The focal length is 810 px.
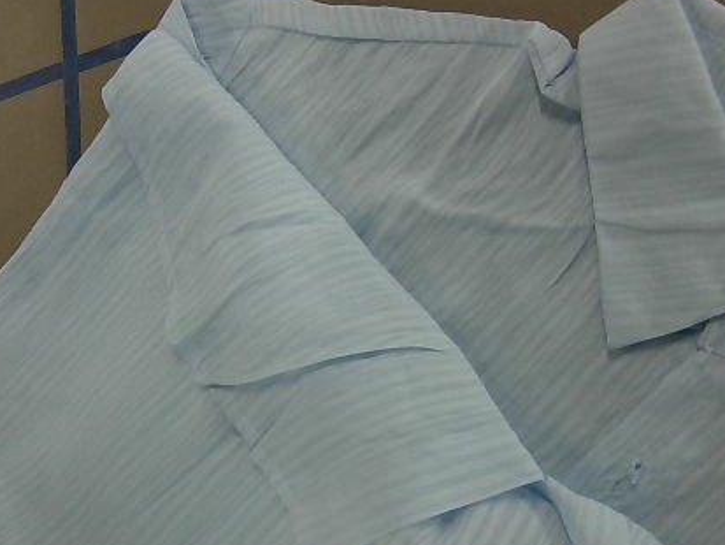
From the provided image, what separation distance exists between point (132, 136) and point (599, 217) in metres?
0.21

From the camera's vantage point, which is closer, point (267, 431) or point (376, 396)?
point (376, 396)

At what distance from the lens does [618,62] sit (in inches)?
12.20

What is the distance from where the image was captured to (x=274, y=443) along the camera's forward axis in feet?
1.06

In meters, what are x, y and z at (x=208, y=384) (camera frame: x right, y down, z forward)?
(-0.066, 0.048, 0.342)

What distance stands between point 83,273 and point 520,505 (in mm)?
239

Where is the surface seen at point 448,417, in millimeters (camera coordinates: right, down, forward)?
(30, 51, 287)

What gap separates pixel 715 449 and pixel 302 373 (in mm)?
147

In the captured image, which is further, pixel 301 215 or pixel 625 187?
pixel 301 215

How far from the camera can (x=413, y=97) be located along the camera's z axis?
0.34 m

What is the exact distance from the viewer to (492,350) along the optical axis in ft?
1.03

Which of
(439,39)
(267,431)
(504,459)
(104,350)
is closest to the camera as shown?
(504,459)

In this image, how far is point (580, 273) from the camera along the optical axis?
30.9cm

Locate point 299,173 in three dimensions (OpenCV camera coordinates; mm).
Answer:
(-27, -43, 348)

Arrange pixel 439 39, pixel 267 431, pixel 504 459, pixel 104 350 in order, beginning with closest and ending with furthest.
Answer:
pixel 504 459 → pixel 267 431 → pixel 439 39 → pixel 104 350

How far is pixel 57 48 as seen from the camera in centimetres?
42.3

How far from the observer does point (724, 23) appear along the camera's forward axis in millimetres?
301

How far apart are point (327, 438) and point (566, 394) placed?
90 mm

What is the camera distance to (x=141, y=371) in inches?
14.38

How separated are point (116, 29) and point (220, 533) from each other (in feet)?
0.83

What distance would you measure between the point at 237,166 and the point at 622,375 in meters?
0.17

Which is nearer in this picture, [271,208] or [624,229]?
[624,229]

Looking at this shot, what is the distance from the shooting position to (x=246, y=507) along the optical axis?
333mm
